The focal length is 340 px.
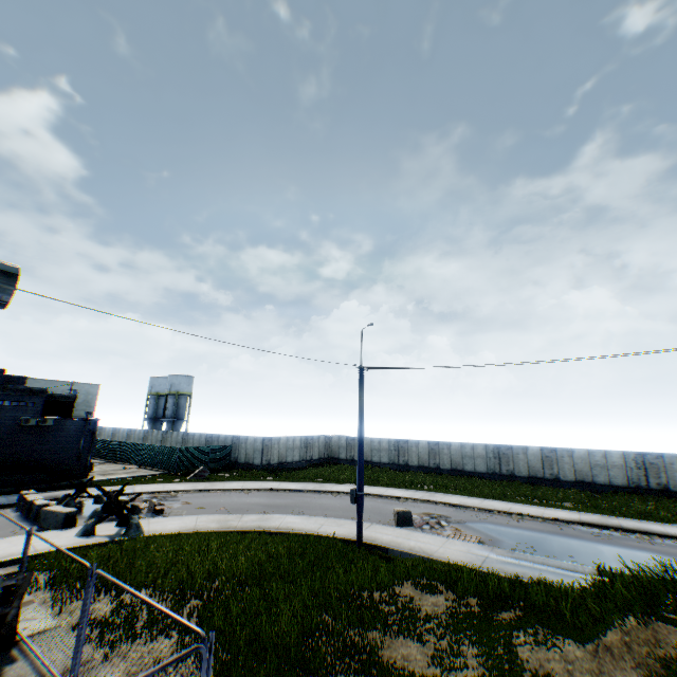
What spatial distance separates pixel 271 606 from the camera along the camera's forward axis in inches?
356

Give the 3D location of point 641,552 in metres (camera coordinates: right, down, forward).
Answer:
(13.58, 9.60, 15.16)

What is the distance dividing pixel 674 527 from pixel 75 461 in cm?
4133

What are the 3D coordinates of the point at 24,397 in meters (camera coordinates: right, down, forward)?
(-23.97, 4.49, 25.88)

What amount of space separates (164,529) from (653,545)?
76.3ft

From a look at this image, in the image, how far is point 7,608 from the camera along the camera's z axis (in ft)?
26.0

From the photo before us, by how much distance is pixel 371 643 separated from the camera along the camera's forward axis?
743cm

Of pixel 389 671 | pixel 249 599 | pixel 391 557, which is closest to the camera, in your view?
pixel 389 671

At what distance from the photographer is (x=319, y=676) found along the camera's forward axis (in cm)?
665

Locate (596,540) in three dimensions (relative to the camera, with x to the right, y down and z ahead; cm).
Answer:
(1275, 997, 1675)

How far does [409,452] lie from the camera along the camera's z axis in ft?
129

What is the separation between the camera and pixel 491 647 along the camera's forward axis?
7.34 meters

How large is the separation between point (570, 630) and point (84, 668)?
10.3 metres

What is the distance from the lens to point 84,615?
21.3 feet

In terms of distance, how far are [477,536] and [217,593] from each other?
12190mm

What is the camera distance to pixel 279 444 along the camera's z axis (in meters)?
37.9

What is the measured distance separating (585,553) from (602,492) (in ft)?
58.4

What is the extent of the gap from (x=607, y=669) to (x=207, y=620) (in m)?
9.08

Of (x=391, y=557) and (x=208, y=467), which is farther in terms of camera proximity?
(x=208, y=467)

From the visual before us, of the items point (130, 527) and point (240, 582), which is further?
point (130, 527)

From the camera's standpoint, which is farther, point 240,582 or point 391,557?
point 391,557

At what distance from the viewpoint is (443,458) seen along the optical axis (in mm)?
36938

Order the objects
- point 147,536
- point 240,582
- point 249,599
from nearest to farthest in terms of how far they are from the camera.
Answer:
point 249,599
point 240,582
point 147,536
